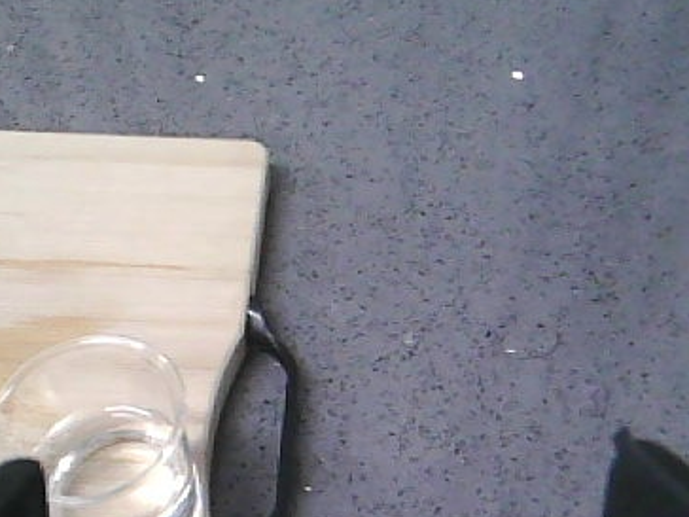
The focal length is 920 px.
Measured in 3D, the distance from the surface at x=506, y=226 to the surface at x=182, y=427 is 0.179 m.
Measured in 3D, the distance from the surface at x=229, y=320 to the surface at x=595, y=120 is 0.205 m.
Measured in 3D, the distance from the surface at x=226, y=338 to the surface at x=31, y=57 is 0.215 m.
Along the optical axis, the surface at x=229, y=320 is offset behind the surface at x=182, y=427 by 0.067 m.
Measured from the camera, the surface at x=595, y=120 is 0.430 m away.
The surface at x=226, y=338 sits 0.322 m from the camera.
